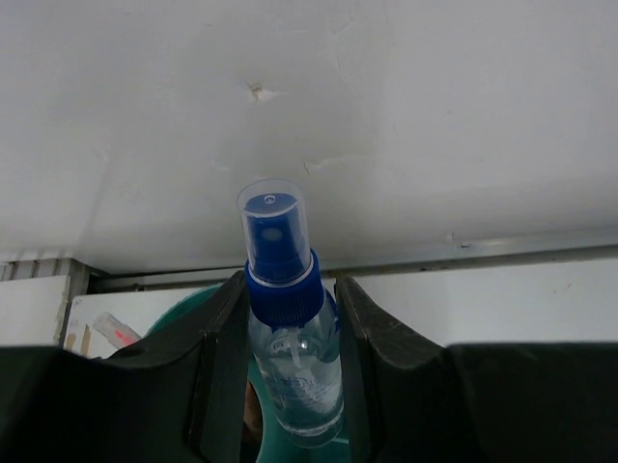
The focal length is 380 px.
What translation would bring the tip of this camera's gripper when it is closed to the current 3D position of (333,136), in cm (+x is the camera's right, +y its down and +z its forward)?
(1.7, -6.7, 4.2)

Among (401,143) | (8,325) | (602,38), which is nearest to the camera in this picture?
(602,38)

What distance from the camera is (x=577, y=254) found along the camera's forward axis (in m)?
0.26

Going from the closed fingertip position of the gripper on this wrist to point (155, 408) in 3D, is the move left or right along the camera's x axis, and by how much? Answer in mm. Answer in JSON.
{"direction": "left", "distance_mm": 17}

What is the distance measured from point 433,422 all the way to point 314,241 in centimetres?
27.2

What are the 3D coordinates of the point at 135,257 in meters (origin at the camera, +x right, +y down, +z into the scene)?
(-0.170, 0.019, 0.363)

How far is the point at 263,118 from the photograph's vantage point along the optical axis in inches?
7.10

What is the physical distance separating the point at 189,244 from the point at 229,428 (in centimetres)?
25.0

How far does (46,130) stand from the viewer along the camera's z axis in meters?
0.19

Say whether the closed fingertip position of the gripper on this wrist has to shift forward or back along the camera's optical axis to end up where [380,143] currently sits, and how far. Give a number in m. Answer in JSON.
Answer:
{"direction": "forward", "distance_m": 0.046}

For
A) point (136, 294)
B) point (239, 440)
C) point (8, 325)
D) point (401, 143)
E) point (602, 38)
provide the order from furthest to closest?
point (8, 325) > point (136, 294) > point (401, 143) > point (602, 38) > point (239, 440)

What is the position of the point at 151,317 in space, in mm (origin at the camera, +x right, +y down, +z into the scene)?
(-145, 73, 339)

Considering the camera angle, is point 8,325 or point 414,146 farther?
point 8,325

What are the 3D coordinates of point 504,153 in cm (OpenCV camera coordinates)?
(10.3, -4.5, 20.1)

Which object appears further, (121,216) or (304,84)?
(121,216)

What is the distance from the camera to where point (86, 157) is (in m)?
0.21

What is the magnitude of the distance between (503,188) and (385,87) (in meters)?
0.12

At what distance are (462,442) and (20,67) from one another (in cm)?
20.0

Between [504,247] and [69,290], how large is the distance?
40.6 centimetres

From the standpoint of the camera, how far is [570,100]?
0.17 metres

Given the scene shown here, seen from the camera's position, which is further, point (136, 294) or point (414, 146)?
point (136, 294)

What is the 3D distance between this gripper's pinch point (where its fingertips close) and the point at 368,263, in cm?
18.2

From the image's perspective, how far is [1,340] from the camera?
1.248ft

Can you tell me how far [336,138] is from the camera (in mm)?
193

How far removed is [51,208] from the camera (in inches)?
10.78

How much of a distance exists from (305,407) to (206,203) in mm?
156

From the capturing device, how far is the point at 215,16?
13.2cm
